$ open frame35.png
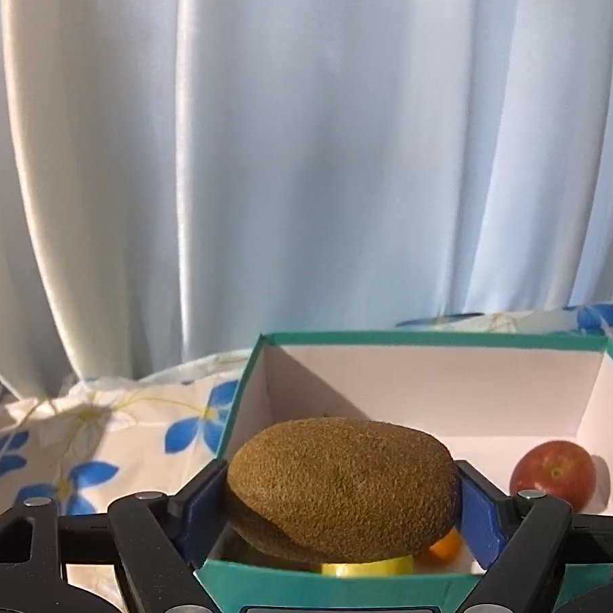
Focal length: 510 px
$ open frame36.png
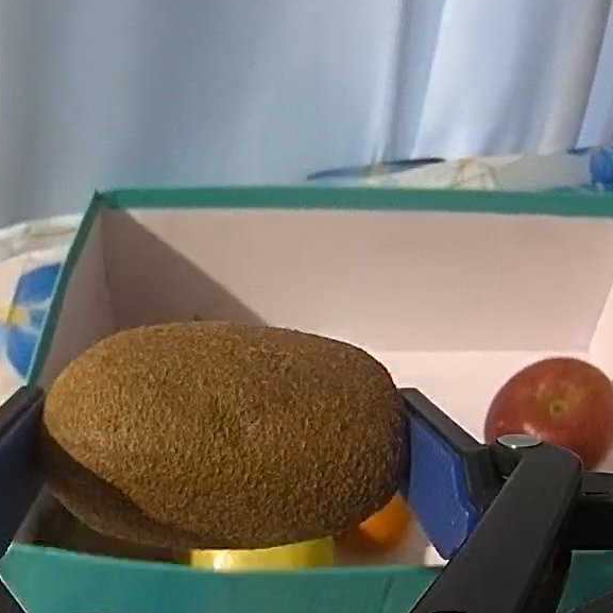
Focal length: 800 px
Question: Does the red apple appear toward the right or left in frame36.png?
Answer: Right

